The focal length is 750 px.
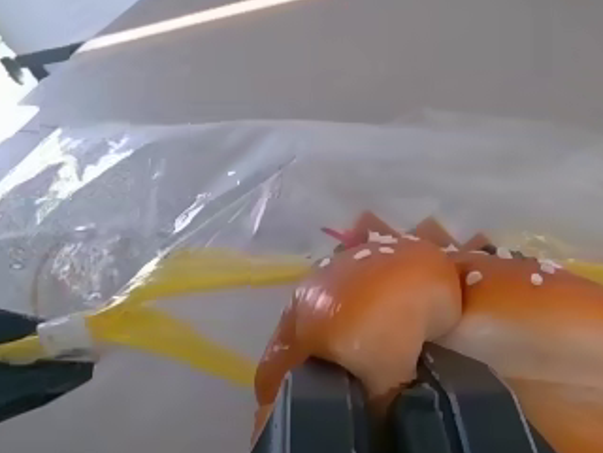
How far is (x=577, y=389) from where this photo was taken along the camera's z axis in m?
0.100

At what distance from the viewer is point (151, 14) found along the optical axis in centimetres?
72.2

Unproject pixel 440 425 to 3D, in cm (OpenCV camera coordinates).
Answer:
(1.4, 2.0, 7.3)

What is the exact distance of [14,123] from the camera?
2.181 ft

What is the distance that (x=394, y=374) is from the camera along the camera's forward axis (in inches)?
3.38

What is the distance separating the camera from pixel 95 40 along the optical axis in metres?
0.749

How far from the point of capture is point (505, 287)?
0.328 ft

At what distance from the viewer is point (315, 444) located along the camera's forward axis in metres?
0.068

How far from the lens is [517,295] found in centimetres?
9.9

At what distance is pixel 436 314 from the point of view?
0.094 metres
